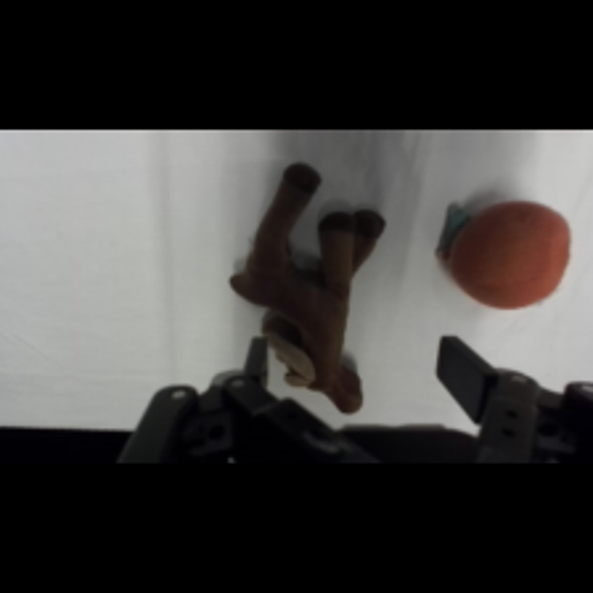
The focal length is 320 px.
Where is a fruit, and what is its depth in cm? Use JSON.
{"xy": [509, 252], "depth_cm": 24.5}
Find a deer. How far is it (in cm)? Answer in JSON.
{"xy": [305, 295], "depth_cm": 28.6}
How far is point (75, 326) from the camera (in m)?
0.347
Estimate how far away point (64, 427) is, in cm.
39.2
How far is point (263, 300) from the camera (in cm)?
30.2
